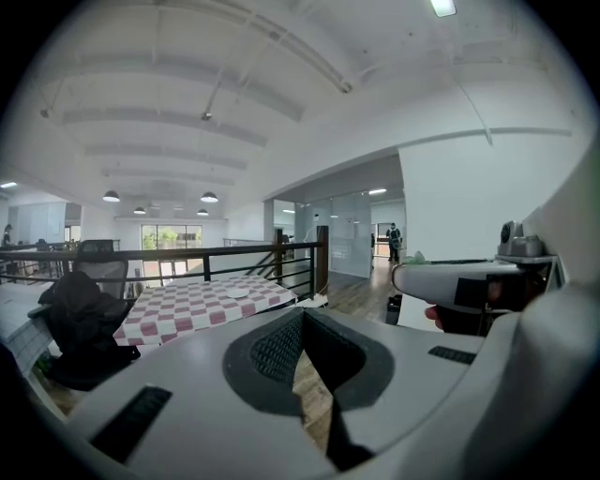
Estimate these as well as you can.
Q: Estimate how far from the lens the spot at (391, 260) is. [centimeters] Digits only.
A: 547.5
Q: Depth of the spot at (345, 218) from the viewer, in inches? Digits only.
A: 159.7
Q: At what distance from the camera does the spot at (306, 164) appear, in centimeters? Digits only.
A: 243.3
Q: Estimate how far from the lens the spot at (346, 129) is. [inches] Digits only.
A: 69.3
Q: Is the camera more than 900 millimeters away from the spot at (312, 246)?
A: yes
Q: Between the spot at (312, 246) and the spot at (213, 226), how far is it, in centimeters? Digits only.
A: 633.6
